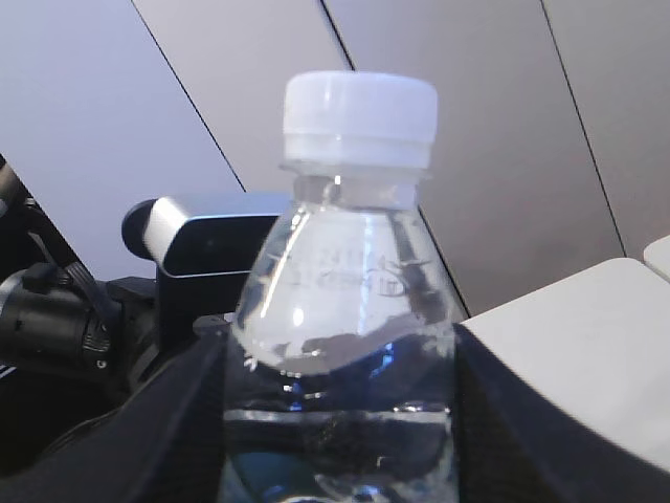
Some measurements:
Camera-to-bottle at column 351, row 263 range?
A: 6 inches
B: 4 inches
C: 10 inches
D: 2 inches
B
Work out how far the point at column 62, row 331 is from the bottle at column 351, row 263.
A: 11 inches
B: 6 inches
A
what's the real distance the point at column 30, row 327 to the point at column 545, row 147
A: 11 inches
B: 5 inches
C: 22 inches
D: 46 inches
D
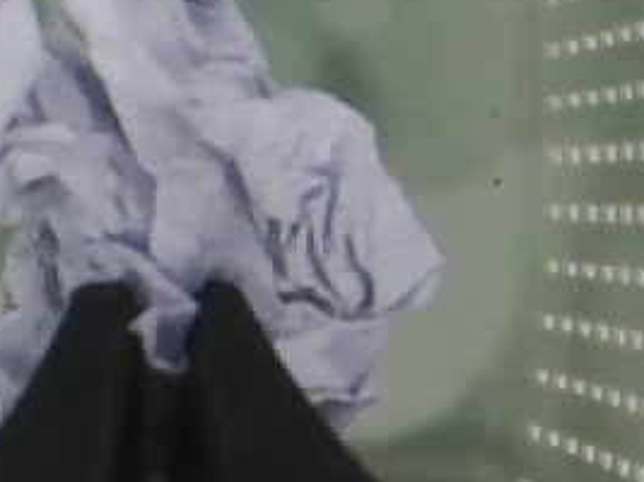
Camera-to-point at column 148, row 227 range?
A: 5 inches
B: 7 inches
A
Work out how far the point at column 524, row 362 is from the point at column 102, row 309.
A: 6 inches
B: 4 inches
A
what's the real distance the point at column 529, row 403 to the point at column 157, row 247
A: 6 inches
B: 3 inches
A
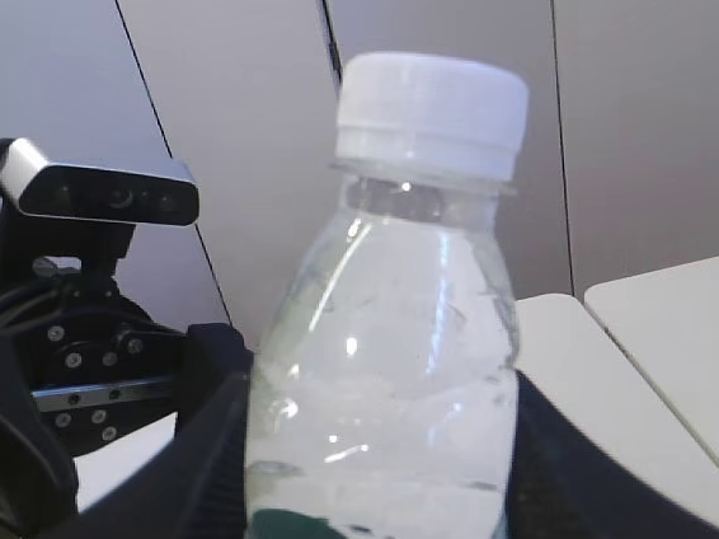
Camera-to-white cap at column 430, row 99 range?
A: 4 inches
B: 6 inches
A
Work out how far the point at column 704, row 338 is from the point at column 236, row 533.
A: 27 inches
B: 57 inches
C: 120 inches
A
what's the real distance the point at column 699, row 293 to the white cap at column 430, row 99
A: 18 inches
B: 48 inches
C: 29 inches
C
